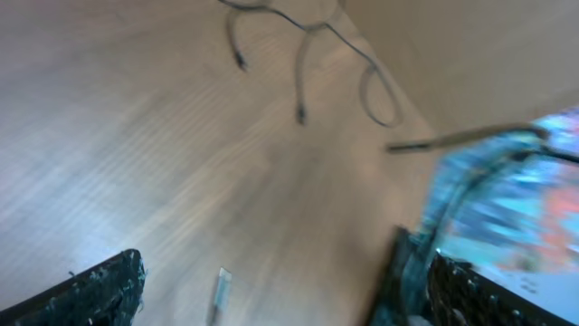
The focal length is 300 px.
If I want the fingers aimed exactly at the point at (220, 289), how do I shift them without going forward? Spell it out.
four inches to the left, then nine inches down
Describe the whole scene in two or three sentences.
The blurry photo looks down at a brownish, wood-like surface that meets a plain beige surface at the upper right. Dark cables with loose ends lie near the top, and a multicoloured item in blue, white and pink sits at the right with dark strap-like pieces around it. Two dark, speckled gripper fingers reach in from the bottom corners, with a thin, pale-tipped object between them.
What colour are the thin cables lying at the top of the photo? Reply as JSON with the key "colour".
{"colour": "black"}
How much approach distance remains between the fingertips and the point at (220, 289)? Spell it out.
eight inches
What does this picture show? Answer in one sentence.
A blurry view of a brown wood-like surface with dark cables lying on it, a colourful blue and pink item at the right, and dark speckled gripper fingers at the bottom edge.
